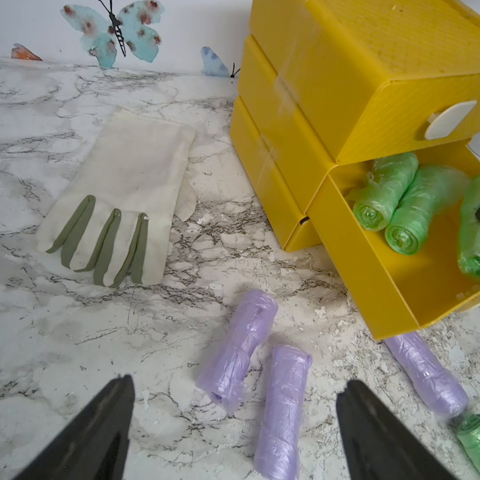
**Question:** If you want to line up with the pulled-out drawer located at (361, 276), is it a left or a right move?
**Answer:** right

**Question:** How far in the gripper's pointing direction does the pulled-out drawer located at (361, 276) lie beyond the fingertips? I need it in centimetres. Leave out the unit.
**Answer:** 15.0

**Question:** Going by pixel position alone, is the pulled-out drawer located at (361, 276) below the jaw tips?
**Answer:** no

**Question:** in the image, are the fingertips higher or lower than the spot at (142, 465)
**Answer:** higher

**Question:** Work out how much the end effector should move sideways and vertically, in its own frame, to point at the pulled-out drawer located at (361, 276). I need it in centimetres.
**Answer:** 11.4 to the right and 6.5 down

